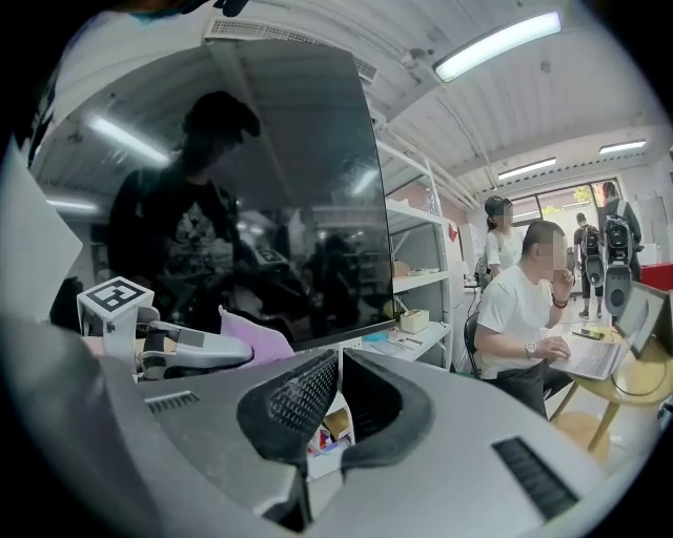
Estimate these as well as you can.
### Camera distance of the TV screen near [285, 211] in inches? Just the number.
7.9

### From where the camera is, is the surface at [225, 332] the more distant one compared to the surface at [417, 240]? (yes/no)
no

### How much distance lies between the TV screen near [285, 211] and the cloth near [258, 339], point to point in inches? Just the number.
6.5

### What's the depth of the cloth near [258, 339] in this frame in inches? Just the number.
6.3

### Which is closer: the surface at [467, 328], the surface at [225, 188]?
surface at [225, 188]

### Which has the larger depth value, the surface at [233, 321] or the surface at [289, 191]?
surface at [289, 191]

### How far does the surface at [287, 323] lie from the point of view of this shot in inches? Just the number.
7.9

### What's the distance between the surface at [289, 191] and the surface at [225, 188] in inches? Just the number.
3.5

